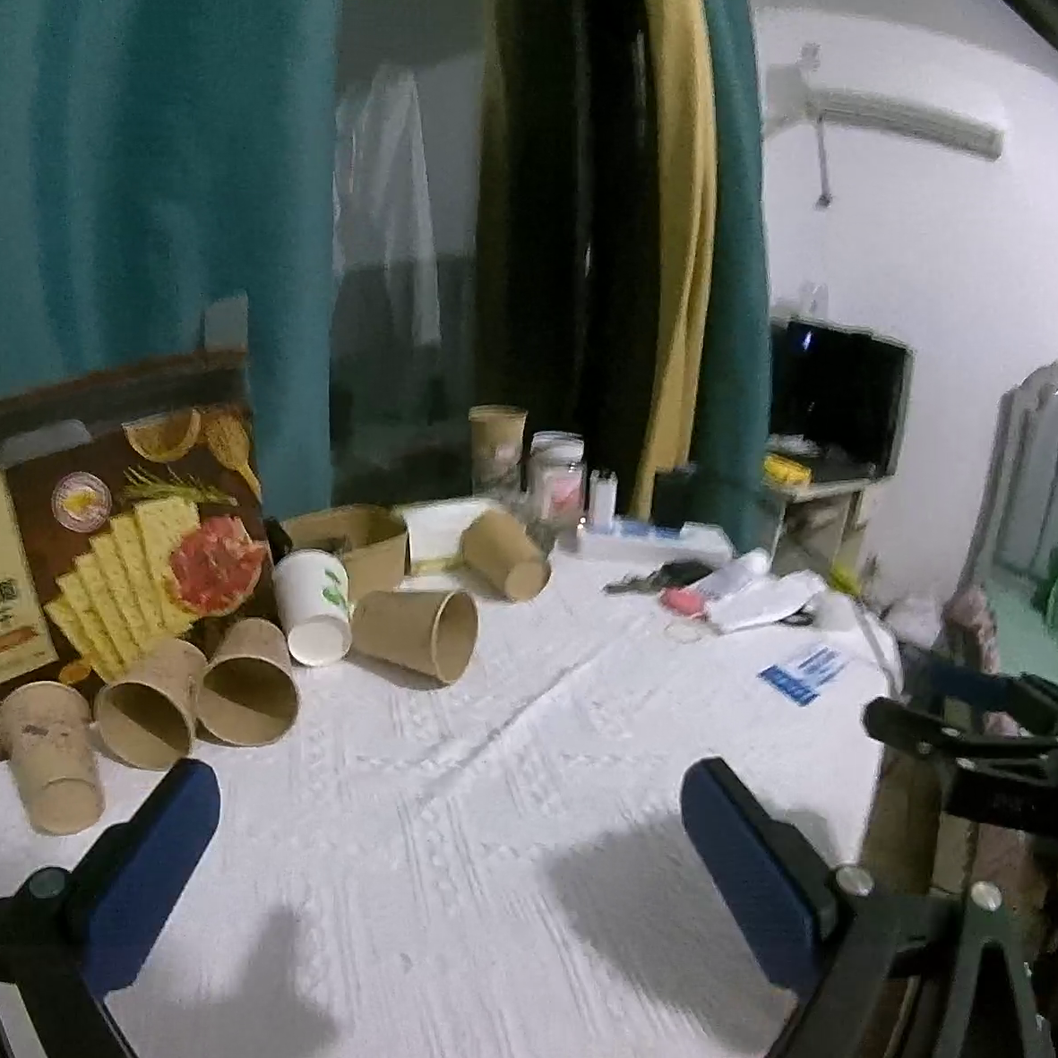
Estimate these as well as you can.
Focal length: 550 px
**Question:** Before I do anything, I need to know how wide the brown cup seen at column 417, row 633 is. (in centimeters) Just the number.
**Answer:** 6.4

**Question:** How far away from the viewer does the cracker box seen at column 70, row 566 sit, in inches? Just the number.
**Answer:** 12.8

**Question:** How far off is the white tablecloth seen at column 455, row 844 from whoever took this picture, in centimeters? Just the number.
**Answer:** 29.8

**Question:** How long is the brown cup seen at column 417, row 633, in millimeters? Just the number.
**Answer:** 102

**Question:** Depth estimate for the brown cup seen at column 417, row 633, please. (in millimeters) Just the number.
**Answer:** 405

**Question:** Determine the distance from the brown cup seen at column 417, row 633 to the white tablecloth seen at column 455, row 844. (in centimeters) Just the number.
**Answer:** 16.1

